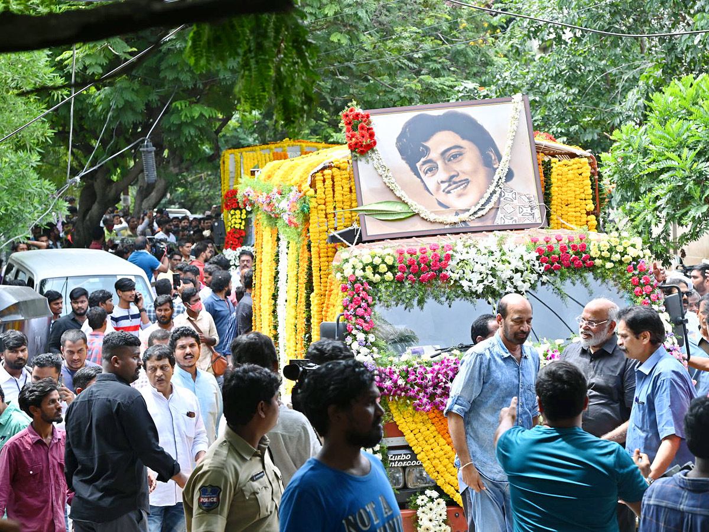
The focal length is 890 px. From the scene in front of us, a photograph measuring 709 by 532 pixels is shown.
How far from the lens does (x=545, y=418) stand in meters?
3.93

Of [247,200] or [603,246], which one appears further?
[247,200]

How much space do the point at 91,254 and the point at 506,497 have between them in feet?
34.5

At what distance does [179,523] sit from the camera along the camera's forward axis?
6191 mm

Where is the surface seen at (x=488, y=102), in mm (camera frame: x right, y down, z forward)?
(1322, -1613, 8773)

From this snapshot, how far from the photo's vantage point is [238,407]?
13.2ft

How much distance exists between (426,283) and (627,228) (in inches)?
148

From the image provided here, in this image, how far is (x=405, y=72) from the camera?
2262cm

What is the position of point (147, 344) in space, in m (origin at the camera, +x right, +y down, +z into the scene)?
(-2.04, 0.78, 8.75)

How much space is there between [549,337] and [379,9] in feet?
57.0

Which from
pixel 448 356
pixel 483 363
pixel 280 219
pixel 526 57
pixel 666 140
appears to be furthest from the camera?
pixel 526 57

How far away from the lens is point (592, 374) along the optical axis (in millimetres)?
5969

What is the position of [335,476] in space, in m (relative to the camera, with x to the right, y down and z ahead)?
(-0.07, 0.76, 3.22)

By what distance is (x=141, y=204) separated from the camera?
96.0ft

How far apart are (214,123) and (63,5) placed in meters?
14.8

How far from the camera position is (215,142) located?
963 inches

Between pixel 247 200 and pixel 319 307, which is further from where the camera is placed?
pixel 247 200

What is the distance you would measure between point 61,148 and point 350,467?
81.5 ft

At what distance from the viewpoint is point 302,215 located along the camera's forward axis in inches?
351

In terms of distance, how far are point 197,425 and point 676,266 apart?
40.7 ft

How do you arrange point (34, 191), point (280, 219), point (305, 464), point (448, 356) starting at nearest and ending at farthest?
point (305, 464)
point (448, 356)
point (280, 219)
point (34, 191)

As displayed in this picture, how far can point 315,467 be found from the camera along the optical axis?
3.23m

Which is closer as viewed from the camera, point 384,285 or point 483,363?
point 483,363
